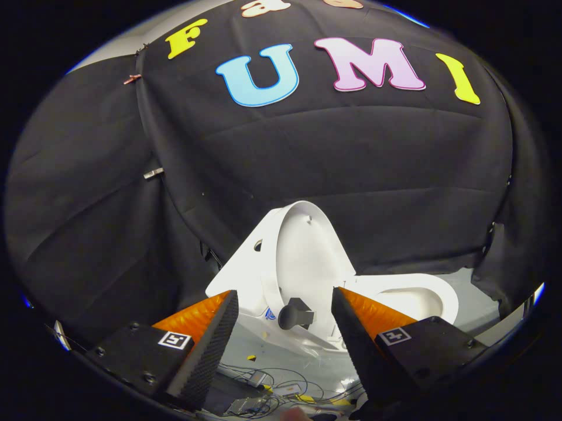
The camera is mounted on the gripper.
In terms of distance from the camera, does the point at (183, 342) exceed the bowl @ (414, 299)? No.
In terms of distance from the camera, does the toilet lid @ (303, 257) exceed the point at (370, 161)? No.
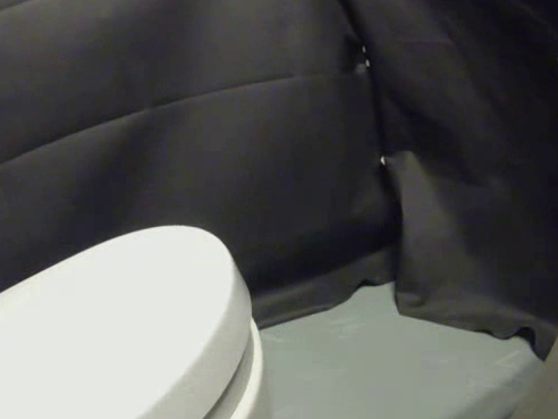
In terms of distance from the camera, does the point at (264, 228) exceed the black cloth wall @ (142, 106)? Yes.
In terms of distance from the camera, does the point at (323, 55) exceed the point at (396, 397)? Yes.
